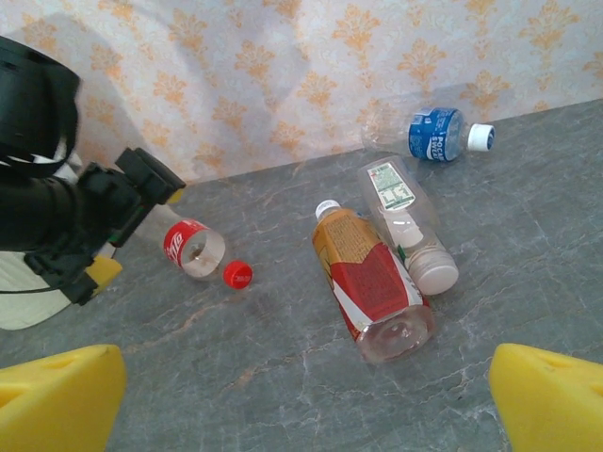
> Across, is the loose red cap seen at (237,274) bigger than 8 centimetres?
No
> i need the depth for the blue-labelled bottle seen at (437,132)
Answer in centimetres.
42.9 centimetres
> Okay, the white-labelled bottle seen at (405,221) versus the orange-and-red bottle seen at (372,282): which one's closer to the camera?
The orange-and-red bottle
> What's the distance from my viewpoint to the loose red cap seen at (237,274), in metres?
0.397 metres
